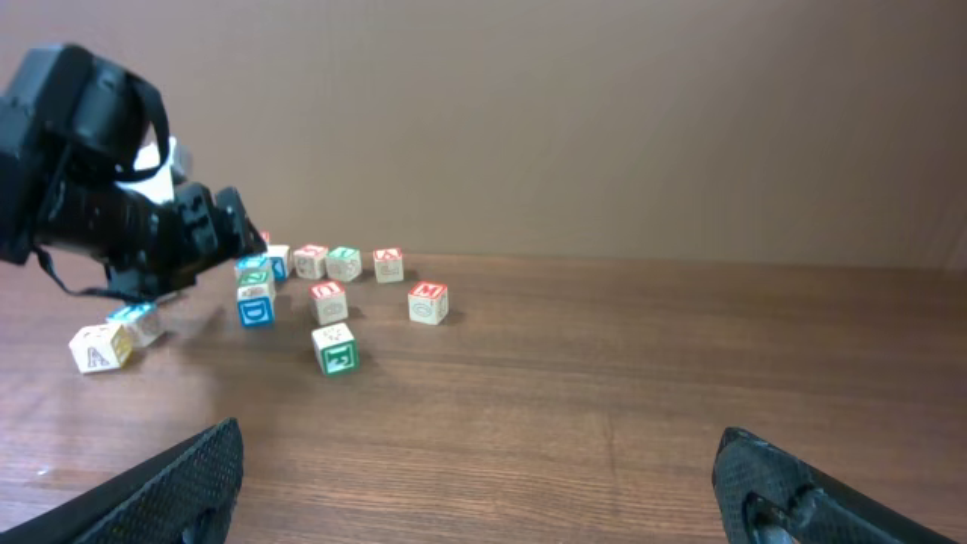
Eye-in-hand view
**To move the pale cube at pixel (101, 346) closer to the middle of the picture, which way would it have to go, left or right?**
right

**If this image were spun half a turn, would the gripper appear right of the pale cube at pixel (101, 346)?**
no

